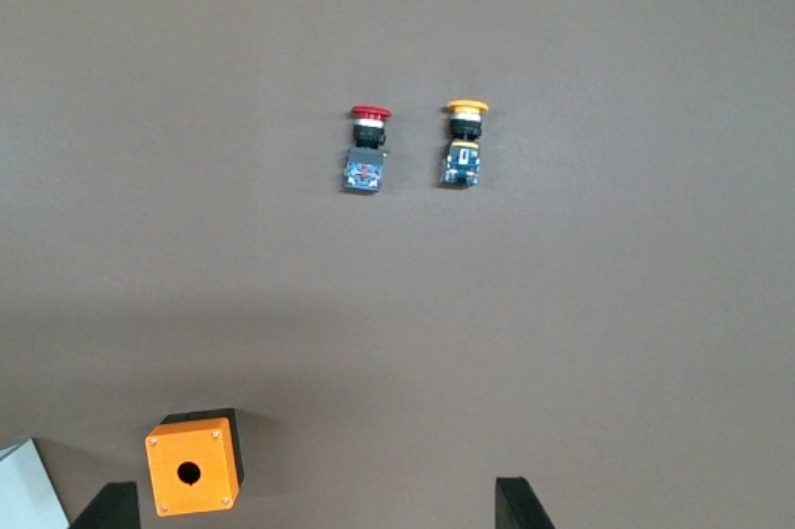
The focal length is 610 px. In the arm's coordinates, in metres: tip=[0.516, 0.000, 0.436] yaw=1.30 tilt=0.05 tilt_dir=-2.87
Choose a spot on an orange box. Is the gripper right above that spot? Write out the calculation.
Orange box: at (194, 462)
Where the gripper would land: (353, 297)
Offset right in the image ~ -0.145 m
Offset up in the image ~ -0.145 m
Image right, in the arm's axes = (cos(yaw), sin(yaw)) = (cos(1.30), sin(1.30)) = (0.267, 0.964)
Image up, in the arm's axes = (-sin(yaw), cos(yaw)) = (-0.964, 0.267)
Move = offset right * image right + offset up * image up = -0.145 * (0.267, 0.964) + (-0.145) * (-0.964, 0.267) = (0.101, -0.178) m
Goal = tip + move = (0.516, 0.000) + (0.101, -0.178) = (0.617, -0.178) m
Distance to move = sqrt(0.101**2 + (-0.178)**2) = 0.205 m
Lined up (within 0.02 m)? 0.205 >= 0.02, so no
